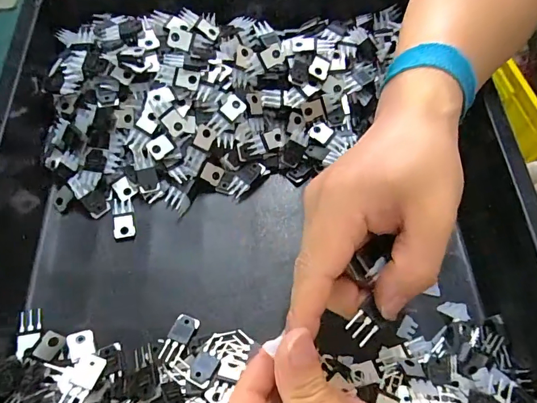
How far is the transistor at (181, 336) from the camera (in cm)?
28.9
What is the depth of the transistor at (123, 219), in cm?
33.0
